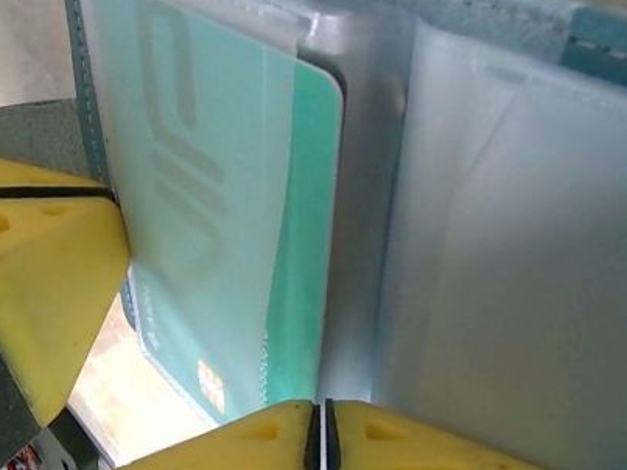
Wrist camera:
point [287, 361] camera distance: 9.3 centimetres
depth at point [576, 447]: 6.6 centimetres
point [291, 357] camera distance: 9.1 centimetres
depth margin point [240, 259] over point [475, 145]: 3.0 centimetres
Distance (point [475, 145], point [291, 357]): 4.5 centimetres
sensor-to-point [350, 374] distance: 9.1 centimetres
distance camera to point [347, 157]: 7.0 centimetres
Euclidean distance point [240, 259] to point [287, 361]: 1.7 centimetres
